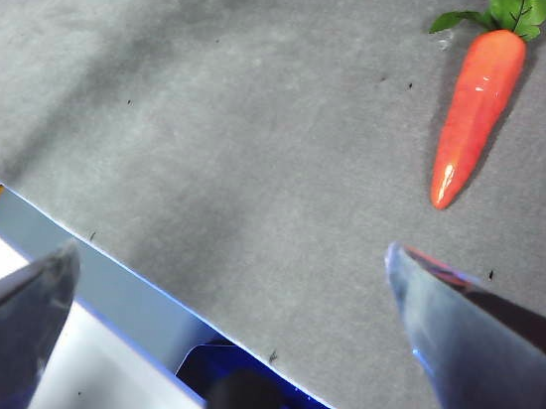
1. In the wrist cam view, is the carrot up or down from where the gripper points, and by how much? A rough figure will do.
Up by 2 inches.
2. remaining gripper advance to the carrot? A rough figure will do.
10 inches.
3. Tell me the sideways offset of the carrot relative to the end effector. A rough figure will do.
Right by 8 inches.
